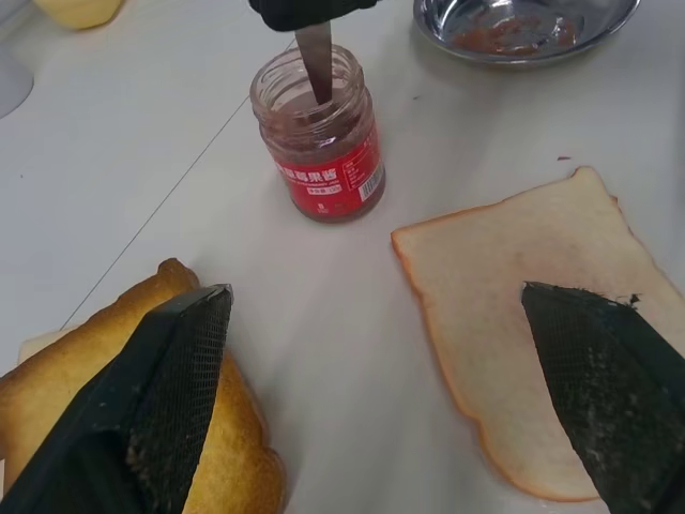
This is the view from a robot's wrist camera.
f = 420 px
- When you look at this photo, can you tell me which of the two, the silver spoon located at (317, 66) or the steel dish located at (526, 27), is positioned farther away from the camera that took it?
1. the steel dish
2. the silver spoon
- 1
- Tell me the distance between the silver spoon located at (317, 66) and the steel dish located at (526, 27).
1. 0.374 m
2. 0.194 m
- 2
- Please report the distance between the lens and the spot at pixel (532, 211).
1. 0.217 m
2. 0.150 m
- 1
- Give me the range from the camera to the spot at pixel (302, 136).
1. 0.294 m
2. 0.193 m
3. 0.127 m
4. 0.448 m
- 2
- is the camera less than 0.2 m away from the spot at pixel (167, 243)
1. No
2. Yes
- 1
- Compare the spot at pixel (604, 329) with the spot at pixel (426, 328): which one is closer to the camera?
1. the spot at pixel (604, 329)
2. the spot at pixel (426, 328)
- 1
